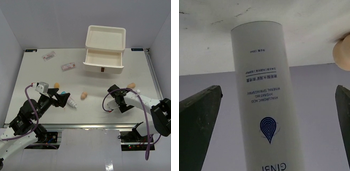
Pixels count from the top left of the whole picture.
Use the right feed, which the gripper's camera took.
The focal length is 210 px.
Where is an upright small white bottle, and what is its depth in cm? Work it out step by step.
Location: (267, 118)
Edges: (240, 109), (293, 102)
Size in pixels = √((293 - 240)² + (109 - 102)²) = 53 px
Actual size ≈ 4.0 cm
Depth = focal length × actual size / size in pixels = 210 × 4.0 / 53 = 15.8 cm
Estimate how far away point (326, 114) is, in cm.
51.5
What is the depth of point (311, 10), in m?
0.153
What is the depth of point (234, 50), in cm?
16.3
